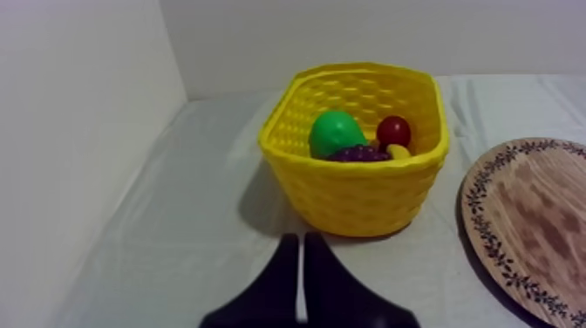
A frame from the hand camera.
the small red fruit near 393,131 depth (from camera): 44.0 centimetres
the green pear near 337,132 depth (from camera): 38.6 centimetres
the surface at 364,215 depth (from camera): 32.3 centimetres
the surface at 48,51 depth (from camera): 32.8 centimetres
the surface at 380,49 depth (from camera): 62.7 centimetres
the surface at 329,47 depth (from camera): 63.7 centimetres
